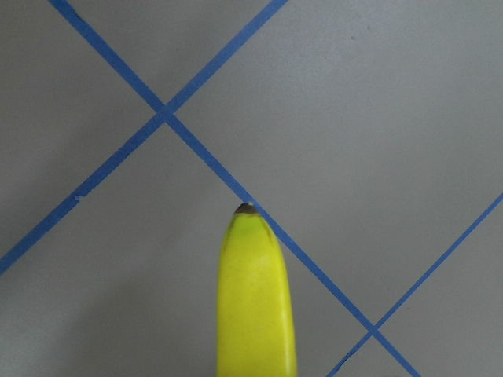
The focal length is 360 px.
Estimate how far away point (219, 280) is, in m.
0.169
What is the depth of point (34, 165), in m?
0.296
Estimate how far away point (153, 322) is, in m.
0.376
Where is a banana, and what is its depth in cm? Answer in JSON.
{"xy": [255, 337], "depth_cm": 15.2}
